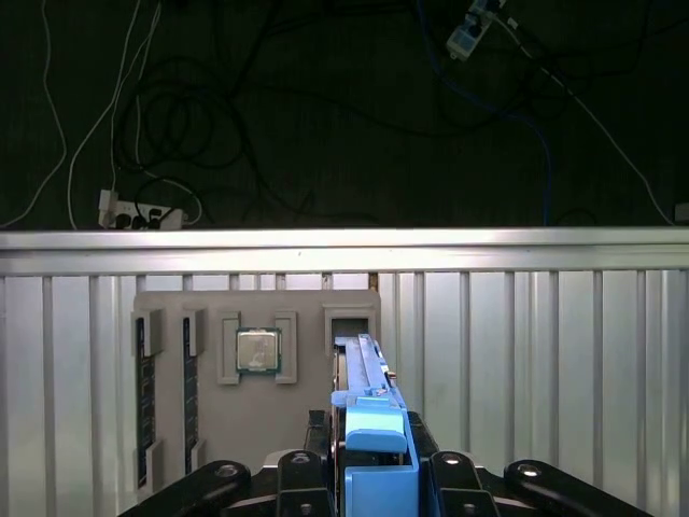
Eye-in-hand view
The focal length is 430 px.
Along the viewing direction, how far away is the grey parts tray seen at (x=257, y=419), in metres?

0.353 metres

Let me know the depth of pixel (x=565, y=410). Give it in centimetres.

36.9 centimetres

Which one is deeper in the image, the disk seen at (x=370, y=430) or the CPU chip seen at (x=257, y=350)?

the CPU chip

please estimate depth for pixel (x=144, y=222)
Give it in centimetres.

115.9 centimetres

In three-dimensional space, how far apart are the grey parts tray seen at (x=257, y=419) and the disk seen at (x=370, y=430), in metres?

0.258 metres

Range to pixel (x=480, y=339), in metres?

0.366 metres

